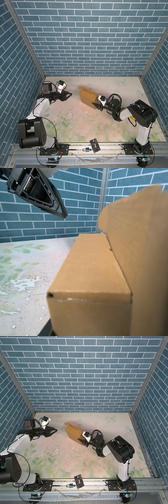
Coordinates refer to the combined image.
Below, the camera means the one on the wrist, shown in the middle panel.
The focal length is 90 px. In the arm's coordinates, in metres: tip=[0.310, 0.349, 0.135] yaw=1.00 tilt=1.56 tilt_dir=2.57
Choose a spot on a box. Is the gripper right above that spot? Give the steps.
Box: pixel (90, 278)
Where the gripper would land: (86, 310)
Offset right in the image ≈ -0.002 m
Offset up in the image ≈ -0.010 m, after correcting for the viewing angle (in raw pixels, the point is above the landing spot)
Image right, in the arm's axes = (cos(yaw), sin(yaw)) = (cos(1.00), sin(1.00)) = (0.540, 0.841)
Image up, in the arm's axes = (-sin(yaw), cos(yaw)) = (-0.841, 0.540)
Move = offset right × image right + offset up × image up = -0.002 × (0.540, 0.841) + (-0.010) × (-0.841, 0.540) = (0.007, -0.007) m
Target = tip + move = (0.310, 0.349) + (0.007, -0.007) = (0.317, 0.342) m
Distance to move = √(0.007² + (-0.007)²) = 0.010 m
Lined up (within 0.02 m)? 0.010 < 0.02, so yes
